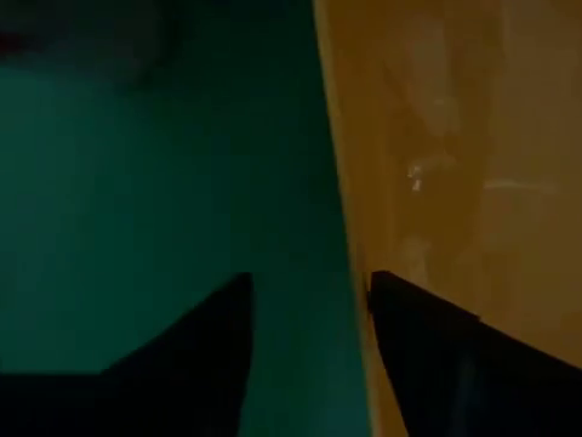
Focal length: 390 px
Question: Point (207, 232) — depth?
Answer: Point (207, 232) sits about 8 inches away.

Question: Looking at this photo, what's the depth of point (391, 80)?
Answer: That's 6 inches.

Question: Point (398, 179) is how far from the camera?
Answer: Around 7 inches.

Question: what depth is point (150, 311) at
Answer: 8 inches from the camera.

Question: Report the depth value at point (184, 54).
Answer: Estimated at 7 inches.

